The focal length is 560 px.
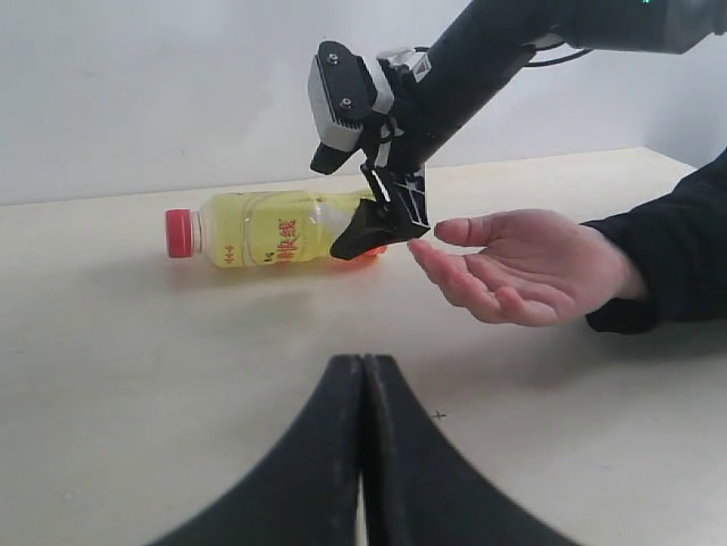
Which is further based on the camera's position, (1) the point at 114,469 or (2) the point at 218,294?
(2) the point at 218,294

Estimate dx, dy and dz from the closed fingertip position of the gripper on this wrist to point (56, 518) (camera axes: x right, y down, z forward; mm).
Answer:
(-153, 102, 159)

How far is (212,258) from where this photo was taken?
471 mm

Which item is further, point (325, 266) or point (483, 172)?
point (483, 172)

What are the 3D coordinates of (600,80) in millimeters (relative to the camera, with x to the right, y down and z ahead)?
(351, -246, 830)

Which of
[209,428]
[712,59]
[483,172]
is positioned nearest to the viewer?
[209,428]

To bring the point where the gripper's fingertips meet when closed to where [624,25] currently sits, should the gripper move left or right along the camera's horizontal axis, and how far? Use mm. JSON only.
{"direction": "right", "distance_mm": 124}

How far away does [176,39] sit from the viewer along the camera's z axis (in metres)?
0.531

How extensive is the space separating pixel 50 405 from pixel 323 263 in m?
0.248

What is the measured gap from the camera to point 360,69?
37.8 cm

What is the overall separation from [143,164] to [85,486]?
366 millimetres

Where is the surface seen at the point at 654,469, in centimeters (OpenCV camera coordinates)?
(18.3, 13.8, 35.2)

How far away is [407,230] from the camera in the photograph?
1.337ft

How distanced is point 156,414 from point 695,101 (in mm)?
998

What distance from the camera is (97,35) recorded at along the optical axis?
1.646ft

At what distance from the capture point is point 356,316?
0.453 meters

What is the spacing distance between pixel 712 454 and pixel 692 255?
13.0 cm

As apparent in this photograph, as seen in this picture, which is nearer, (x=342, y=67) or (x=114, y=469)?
(x=114, y=469)

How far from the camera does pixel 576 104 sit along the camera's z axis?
83.6cm

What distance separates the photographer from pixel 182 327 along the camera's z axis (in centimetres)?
41.7

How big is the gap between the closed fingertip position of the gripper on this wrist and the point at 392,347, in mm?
308

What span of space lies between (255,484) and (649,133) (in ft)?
3.433

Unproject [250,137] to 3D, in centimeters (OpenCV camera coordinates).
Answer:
(-12.3, -12.2, 61.9)

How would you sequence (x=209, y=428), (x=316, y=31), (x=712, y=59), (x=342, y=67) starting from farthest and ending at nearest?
(x=712, y=59) → (x=316, y=31) → (x=342, y=67) → (x=209, y=428)

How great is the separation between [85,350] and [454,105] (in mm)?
296

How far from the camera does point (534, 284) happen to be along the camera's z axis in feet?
1.149

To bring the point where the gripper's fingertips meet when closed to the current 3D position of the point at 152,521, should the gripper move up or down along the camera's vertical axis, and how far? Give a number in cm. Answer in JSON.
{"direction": "down", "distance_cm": 10.6}
